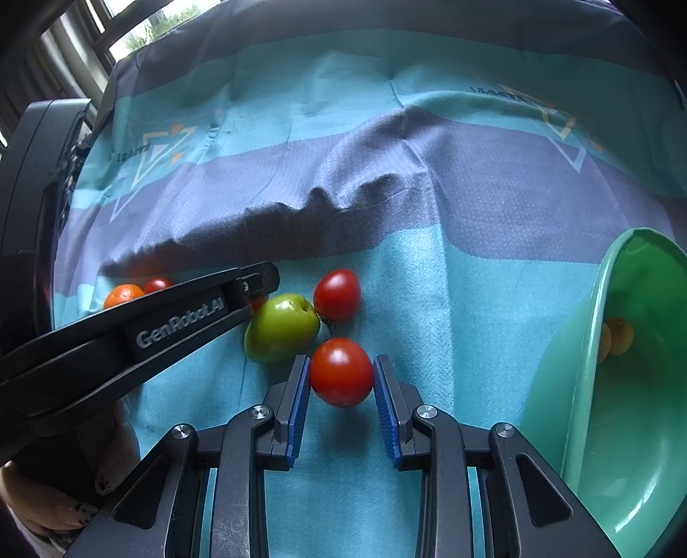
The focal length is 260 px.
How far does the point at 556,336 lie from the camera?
0.121 metres

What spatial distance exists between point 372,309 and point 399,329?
2.5 cm

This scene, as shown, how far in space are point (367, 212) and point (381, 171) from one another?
0.031m

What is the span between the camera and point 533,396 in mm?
112

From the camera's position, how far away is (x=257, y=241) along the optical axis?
16.6cm

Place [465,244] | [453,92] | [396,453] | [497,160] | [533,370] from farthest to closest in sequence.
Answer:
[453,92] > [497,160] > [465,244] > [533,370] > [396,453]

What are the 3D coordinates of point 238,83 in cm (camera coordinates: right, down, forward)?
(-15.8, -32.1, 28.3)

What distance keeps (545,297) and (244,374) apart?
19.6 centimetres

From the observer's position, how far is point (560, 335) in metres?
0.121

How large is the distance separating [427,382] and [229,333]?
0.125 metres

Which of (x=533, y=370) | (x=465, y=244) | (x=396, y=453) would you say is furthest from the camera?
(x=465, y=244)

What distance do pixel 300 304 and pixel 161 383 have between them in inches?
5.03

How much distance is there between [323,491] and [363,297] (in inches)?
4.40

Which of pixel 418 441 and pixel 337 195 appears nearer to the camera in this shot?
pixel 418 441

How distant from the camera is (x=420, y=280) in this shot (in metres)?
0.120

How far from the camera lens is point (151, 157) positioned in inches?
11.82

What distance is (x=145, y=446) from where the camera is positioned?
13.1 cm

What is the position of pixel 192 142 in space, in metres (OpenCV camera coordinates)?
(-0.210, -0.212, 0.282)

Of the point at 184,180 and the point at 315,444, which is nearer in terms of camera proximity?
the point at 315,444

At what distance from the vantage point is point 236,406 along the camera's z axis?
0.461ft

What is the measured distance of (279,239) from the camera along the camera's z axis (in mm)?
164

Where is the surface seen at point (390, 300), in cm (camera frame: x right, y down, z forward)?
(2.4, 0.3, 13.0)
